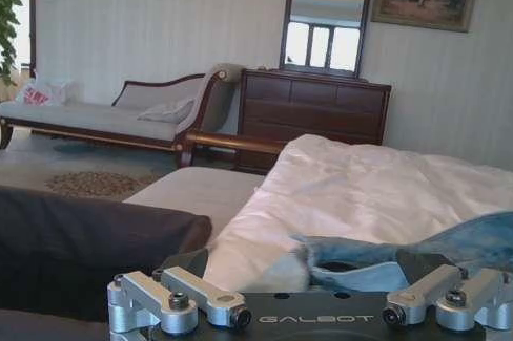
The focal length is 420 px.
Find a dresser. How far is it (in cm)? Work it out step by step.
Position in the image: (285, 106)
Opposite edges: (239, 100), (384, 118)
Apparent span = √((384 − 239)² + (118 − 100)²) = 146 px
Actual span ≈ 114.2 cm
Depth = focal length × actual span / apparent span = 420 × 114.2 / 146 = 328.5 cm
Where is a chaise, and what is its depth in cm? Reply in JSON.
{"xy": [94, 122], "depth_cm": 321.2}
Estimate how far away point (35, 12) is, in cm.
383.4
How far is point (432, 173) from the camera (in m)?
1.373
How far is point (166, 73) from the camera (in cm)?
381.7
